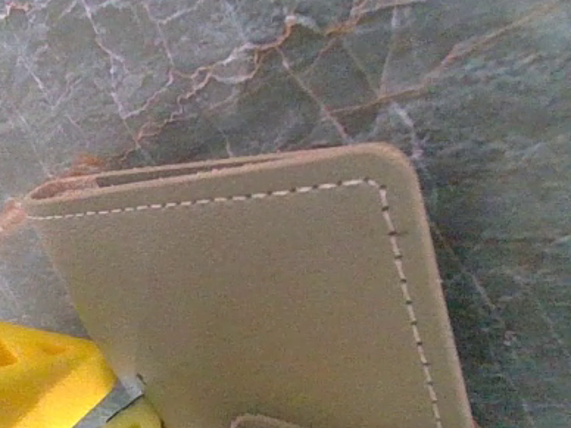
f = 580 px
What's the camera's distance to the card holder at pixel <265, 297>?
8.3 centimeters.
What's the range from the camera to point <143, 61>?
9.3 centimeters.
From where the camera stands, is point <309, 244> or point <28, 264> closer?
Point <309, 244>.
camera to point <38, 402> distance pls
12.0 centimeters.
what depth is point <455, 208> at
7.8 centimeters.
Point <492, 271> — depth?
7.9 centimeters.
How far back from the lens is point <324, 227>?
7.1 centimeters.
